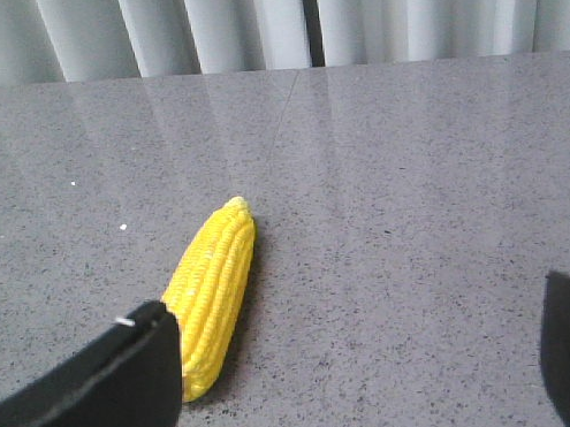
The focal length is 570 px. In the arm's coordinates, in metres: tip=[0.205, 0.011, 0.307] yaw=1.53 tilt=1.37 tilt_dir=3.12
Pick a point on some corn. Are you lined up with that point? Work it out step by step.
Corn: pixel (204, 292)
Spot straight below the gripper: below the picture
Error right in the picture ≈ -0.115 m
Error up in the picture ≈ 0.181 m
Picture right, in the arm's axes = (cos(yaw), sin(yaw)) = (cos(1.53), sin(1.53)) = (0.041, 0.999)
Picture up, in the arm's axes = (-sin(yaw), cos(yaw)) = (-0.999, 0.041)
Move = error right * picture right + error up * picture up = -0.115 * (0.041, 0.999) + 0.181 * (-0.999, 0.041) = (-0.186, -0.107) m
Goal = tip + move = (0.205, 0.011) + (-0.186, -0.107) = (0.019, -0.096) m
Distance to move = sqrt((-0.186)^2 + (-0.107)^2) = 0.215 m
Lined up (within 0.02 m)? 0.215 >= 0.02, so no
